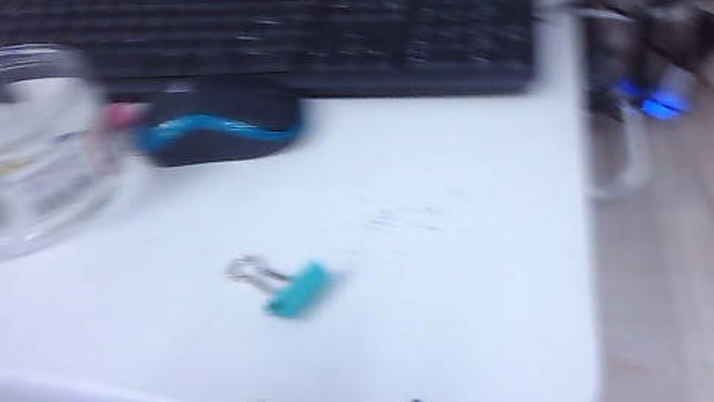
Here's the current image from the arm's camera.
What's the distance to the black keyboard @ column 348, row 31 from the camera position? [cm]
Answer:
I'd estimate 44.5 centimeters.
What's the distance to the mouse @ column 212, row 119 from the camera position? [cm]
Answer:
I'd estimate 36.0 centimeters.
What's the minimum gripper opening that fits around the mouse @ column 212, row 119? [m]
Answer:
I'd estimate 0.047 meters.
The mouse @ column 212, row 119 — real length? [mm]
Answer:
Looks like 88 millimeters.
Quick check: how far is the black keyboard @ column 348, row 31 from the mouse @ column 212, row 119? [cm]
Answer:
About 12.5 centimeters, straight-line.
